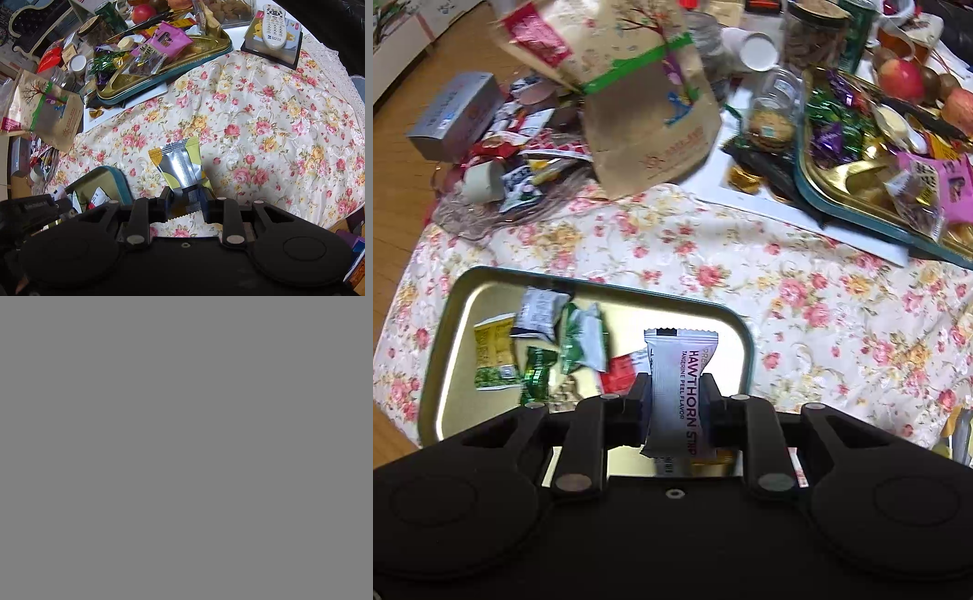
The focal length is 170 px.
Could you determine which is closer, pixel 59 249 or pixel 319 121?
pixel 59 249

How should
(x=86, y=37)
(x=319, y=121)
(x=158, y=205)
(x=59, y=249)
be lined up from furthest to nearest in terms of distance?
(x=86, y=37), (x=319, y=121), (x=158, y=205), (x=59, y=249)

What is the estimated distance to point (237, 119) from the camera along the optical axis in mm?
270

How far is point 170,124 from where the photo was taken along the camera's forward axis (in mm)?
307

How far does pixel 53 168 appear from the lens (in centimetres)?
34.9

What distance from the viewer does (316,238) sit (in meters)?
0.05

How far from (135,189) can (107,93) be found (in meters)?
0.19

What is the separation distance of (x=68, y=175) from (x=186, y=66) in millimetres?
370

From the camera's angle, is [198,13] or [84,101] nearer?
[198,13]

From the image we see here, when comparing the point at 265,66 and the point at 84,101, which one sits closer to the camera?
the point at 265,66

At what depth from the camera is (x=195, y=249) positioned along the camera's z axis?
0.174 ft

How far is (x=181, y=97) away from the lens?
30.6 centimetres

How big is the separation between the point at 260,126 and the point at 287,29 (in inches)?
9.40

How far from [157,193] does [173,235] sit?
0.257ft

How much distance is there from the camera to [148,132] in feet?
1.03

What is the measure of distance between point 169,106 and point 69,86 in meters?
0.29

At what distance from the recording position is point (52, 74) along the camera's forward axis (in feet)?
0.99

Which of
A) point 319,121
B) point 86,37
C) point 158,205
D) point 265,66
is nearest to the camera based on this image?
point 158,205

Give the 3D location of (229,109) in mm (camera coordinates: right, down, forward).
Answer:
(72, -68, 275)

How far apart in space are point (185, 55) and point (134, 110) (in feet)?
0.50

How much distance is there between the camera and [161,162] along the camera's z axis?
0.477ft

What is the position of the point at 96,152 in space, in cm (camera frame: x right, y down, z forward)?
(-20.1, 0.6, 34.0)

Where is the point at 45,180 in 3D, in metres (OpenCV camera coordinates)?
(-0.387, 0.086, 0.344)
